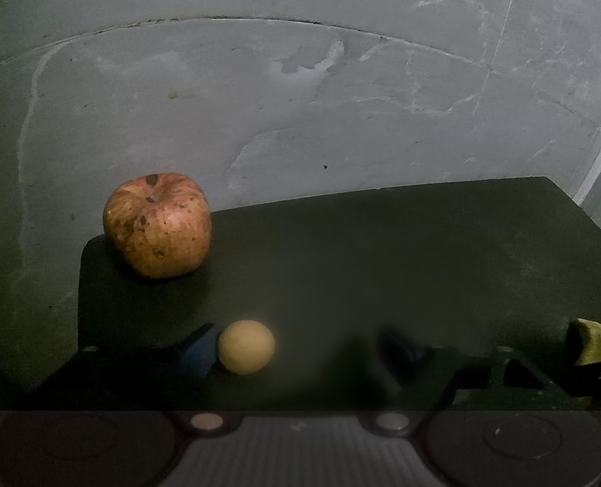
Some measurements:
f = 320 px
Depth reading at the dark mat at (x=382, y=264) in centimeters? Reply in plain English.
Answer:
Roughly 19.1 cm from the viewpoint.
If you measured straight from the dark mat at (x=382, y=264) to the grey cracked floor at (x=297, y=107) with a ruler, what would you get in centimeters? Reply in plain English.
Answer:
I get 13.2 cm.
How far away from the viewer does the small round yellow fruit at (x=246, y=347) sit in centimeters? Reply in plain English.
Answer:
It's 12.5 cm away.
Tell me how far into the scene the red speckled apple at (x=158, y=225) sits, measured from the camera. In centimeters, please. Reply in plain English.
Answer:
About 13.3 cm.
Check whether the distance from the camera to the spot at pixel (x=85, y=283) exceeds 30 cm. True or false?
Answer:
False.
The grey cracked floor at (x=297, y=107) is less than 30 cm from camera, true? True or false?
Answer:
True.
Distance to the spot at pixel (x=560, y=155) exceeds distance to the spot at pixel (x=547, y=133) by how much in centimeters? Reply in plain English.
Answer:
Just about 7.3 cm.
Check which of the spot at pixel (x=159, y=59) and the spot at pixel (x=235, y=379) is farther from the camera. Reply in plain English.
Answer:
The farther one is the spot at pixel (x=159, y=59).
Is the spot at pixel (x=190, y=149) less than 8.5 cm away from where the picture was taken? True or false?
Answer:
False.
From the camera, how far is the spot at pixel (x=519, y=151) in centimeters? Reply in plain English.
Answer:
The camera is 39.8 cm from the spot at pixel (x=519, y=151).
